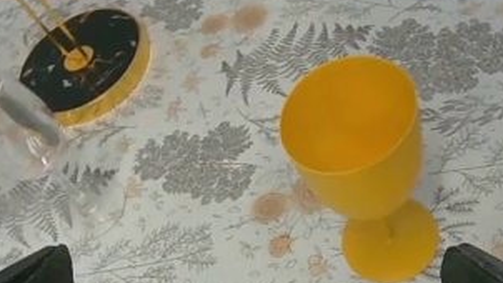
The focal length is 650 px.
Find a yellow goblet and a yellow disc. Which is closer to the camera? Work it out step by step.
Yellow goblet: at (348, 119), depth: about 43.1 cm
Yellow disc: at (390, 252), depth: about 50.1 cm
Depths: 43.1 < 50.1
Closer to the camera: yellow goblet
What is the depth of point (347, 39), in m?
0.637
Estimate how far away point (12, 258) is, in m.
0.619
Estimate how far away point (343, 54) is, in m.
0.629
